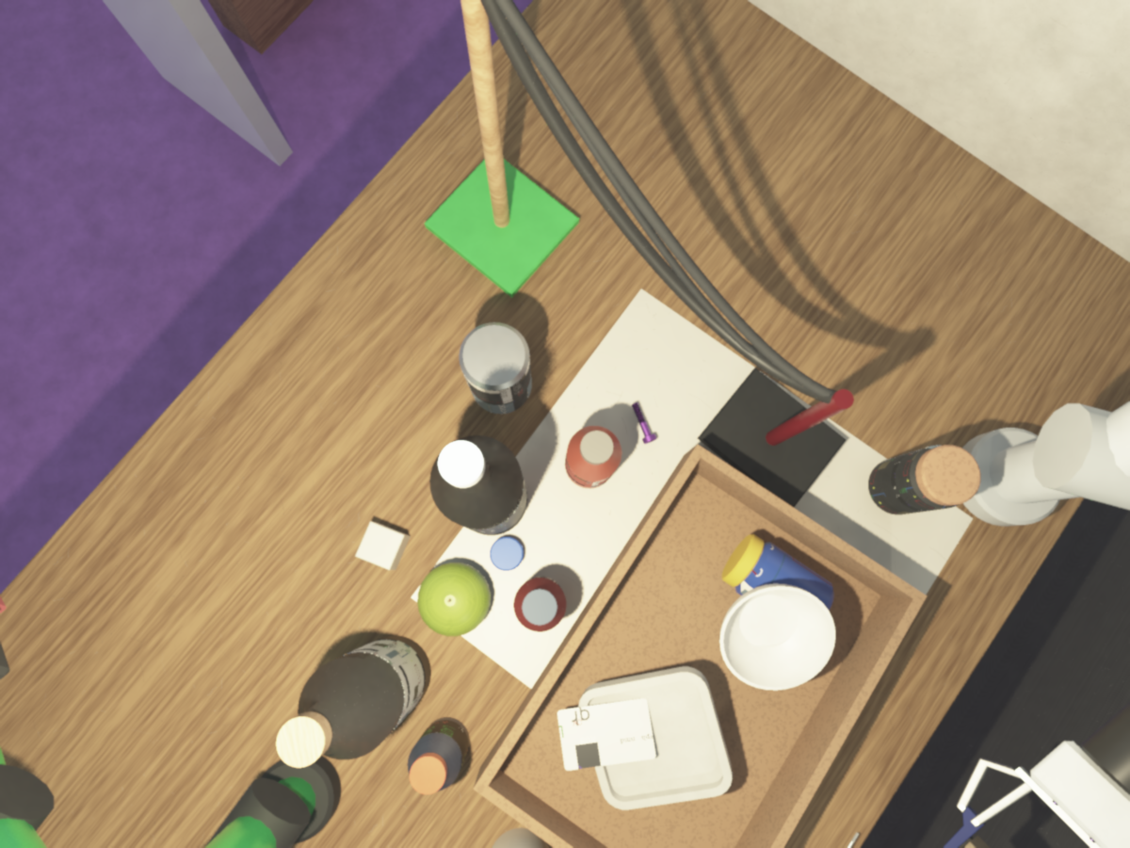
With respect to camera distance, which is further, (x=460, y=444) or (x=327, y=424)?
(x=327, y=424)

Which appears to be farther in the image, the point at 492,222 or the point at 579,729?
the point at 492,222

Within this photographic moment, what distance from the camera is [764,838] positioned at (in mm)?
711

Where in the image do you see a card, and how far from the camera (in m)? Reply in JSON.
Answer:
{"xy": [605, 734], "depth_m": 0.723}

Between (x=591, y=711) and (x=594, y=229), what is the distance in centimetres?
51.4

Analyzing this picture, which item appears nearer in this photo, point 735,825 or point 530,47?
point 530,47

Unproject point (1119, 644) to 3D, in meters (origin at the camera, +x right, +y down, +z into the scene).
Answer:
(0.692, 0.275, 0.959)

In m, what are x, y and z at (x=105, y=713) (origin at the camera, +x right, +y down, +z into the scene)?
(-0.458, 0.289, 0.766)

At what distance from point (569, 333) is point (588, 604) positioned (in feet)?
0.959

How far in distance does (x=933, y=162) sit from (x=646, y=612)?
2.023ft

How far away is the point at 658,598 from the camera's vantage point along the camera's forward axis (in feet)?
2.611

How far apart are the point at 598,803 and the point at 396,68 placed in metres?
1.788

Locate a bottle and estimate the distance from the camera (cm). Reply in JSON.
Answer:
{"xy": [356, 702], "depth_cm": 55.8}

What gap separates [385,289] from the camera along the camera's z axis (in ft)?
2.794

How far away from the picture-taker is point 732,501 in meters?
0.816

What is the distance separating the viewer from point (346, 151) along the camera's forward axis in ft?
6.198

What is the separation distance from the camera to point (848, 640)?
0.793m

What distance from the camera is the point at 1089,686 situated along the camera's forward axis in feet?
3.129

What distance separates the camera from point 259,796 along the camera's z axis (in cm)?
62.5
